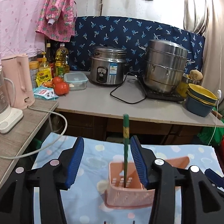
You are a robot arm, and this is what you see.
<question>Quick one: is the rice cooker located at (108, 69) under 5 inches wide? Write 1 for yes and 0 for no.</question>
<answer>0</answer>
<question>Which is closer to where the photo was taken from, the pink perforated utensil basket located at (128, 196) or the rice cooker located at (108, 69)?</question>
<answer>Closer: the pink perforated utensil basket</answer>
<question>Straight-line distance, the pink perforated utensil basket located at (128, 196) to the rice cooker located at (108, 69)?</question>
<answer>Straight line: 0.703 metres.</answer>
